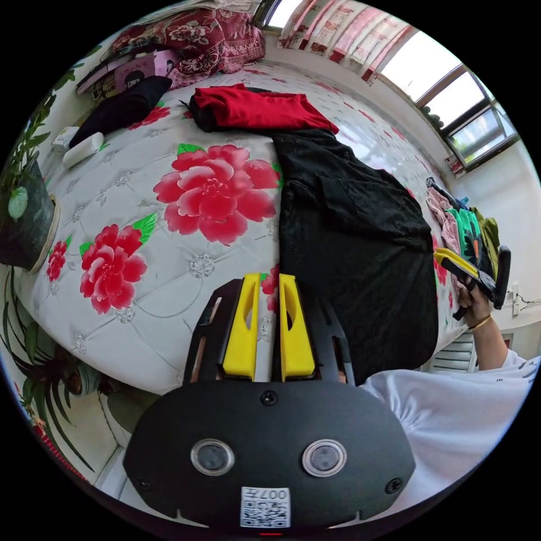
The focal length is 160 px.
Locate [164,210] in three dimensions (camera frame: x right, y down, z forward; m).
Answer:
(-0.165, -0.098, 0.200)

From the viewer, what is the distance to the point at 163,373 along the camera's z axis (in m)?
0.15

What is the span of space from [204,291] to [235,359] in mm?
149

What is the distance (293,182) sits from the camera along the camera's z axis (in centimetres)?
23.9

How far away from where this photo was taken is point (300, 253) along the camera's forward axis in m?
0.24

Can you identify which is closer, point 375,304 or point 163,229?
point 163,229

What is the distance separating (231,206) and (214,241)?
6.3cm

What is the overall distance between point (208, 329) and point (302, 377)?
0.05 metres

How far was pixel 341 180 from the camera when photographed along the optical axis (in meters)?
0.29

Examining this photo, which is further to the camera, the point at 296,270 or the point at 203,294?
the point at 296,270

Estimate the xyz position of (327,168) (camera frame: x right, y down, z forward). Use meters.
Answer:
(0.120, -0.228, 0.285)

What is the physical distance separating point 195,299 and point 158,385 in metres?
0.14

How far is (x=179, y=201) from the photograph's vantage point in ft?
0.68

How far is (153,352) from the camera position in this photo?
0.16 metres

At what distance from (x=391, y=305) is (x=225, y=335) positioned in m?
0.35

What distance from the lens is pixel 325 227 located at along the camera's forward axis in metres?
0.27

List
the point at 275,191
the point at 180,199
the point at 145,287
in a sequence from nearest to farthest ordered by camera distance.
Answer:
the point at 145,287
the point at 180,199
the point at 275,191

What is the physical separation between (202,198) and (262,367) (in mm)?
262

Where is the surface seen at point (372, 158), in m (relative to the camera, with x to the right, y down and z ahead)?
(0.369, -0.428, 0.418)

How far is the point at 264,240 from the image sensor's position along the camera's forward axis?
23.2 centimetres

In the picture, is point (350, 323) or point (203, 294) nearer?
point (203, 294)

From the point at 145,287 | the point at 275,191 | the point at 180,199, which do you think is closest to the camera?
the point at 145,287

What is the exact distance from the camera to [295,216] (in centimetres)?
25.1
